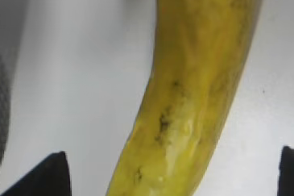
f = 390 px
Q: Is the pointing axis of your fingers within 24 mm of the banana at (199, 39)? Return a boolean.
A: false
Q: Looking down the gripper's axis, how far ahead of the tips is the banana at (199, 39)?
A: approximately 0.039 m
